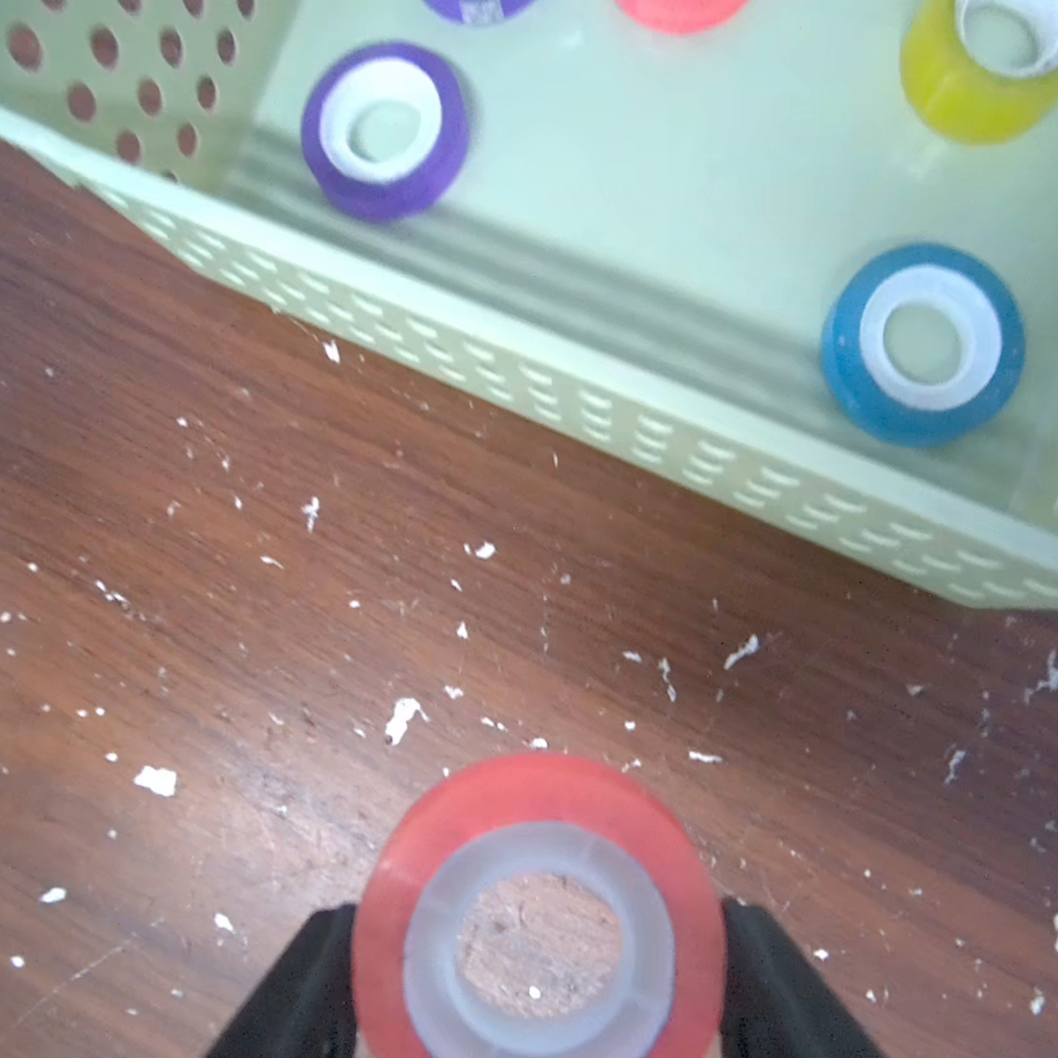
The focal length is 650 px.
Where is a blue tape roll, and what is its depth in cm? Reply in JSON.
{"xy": [915, 415], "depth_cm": 19.1}
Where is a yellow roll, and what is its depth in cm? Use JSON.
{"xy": [978, 106], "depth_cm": 19.3}
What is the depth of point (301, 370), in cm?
21.9
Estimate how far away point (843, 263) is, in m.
0.206
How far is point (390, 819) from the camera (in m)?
0.204
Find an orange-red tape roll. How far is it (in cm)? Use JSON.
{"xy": [536, 787], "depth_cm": 9.5}
